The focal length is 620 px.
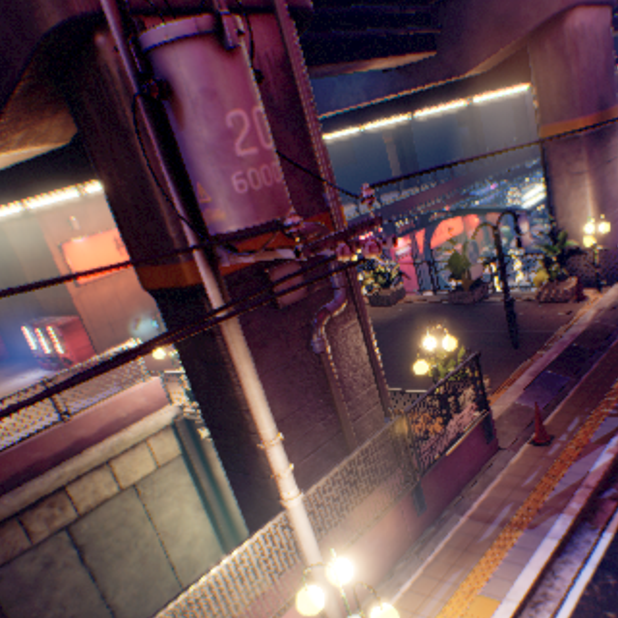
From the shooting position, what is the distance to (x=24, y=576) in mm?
15803

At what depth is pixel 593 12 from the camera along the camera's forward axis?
59.1ft

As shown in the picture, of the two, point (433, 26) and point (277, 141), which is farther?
point (433, 26)

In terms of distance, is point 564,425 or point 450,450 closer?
point 450,450

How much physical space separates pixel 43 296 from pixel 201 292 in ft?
67.4

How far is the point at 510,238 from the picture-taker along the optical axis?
46211mm

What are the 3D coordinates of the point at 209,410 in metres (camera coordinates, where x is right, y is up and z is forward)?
(-1.49, -1.64, 9.96)

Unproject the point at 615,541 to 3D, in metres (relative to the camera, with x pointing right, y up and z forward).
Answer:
(4.54, -3.46, 8.24)

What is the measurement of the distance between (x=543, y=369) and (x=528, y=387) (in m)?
0.90

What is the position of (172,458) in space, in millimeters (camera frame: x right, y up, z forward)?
(-3854, -4475, 18602)

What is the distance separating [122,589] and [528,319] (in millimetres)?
13730

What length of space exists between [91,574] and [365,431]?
1026 centimetres

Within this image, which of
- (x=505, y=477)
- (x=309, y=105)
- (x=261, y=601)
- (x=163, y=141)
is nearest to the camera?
(x=163, y=141)

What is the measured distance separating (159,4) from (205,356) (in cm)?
445

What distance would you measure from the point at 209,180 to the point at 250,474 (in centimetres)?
566

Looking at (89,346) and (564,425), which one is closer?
(564,425)

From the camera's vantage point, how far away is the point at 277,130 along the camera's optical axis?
380 inches

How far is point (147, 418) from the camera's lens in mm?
18293

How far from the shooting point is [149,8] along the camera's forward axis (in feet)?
27.1

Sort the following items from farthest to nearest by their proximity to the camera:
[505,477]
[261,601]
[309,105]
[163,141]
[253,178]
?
[505,477]
[309,105]
[261,601]
[163,141]
[253,178]

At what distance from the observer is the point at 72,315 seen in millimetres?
26288

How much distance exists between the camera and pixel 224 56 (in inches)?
214

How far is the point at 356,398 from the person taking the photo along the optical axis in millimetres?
10741
